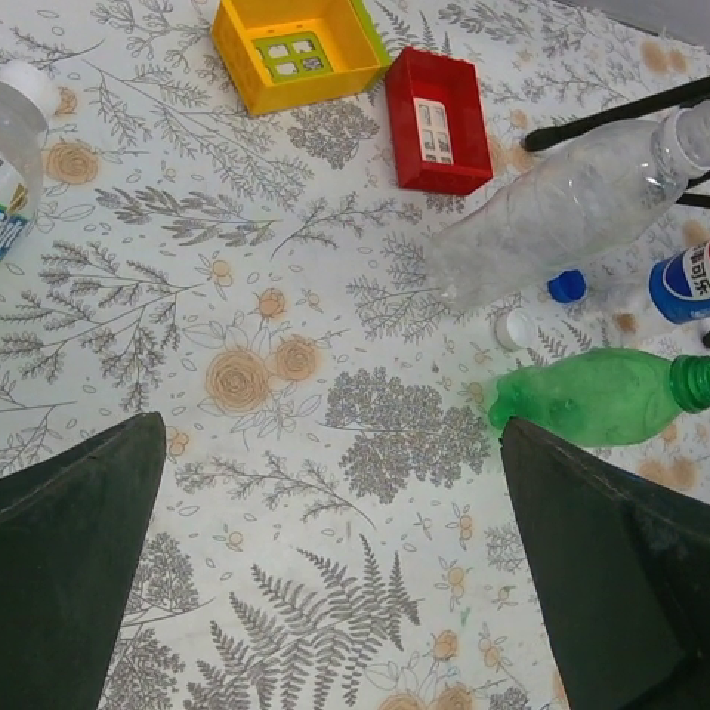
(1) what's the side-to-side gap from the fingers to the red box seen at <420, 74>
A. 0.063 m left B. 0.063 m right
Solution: B
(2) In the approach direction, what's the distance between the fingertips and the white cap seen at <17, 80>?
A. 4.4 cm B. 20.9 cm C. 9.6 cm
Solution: B
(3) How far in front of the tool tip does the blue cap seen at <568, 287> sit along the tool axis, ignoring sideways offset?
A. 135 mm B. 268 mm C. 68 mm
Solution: B
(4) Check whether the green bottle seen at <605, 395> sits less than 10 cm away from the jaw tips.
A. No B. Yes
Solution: A
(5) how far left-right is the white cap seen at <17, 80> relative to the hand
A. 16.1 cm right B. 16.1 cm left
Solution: B
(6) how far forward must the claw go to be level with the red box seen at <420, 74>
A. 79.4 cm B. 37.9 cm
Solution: B
